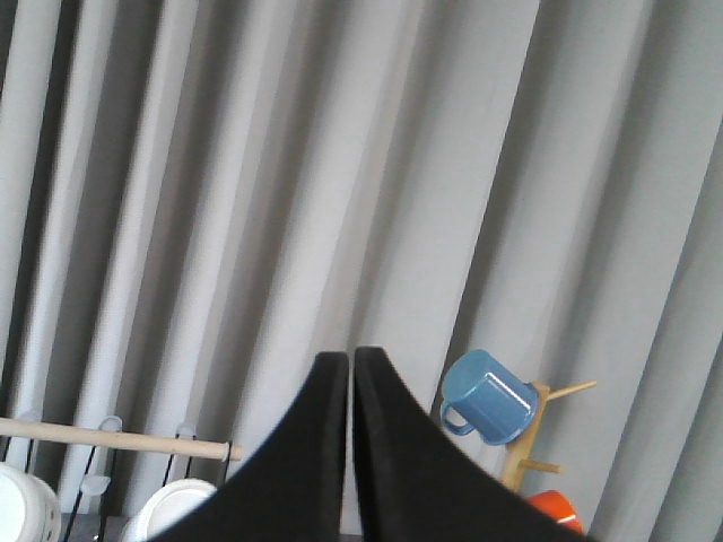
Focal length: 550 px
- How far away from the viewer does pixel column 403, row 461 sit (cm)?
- 7.2 centimetres
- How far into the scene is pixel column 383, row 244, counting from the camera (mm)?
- 679 millimetres
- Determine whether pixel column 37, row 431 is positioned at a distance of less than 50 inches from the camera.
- yes
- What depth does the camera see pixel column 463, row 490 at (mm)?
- 66 millimetres
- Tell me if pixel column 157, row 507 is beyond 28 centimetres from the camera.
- yes
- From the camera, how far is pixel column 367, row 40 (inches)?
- 24.1 inches
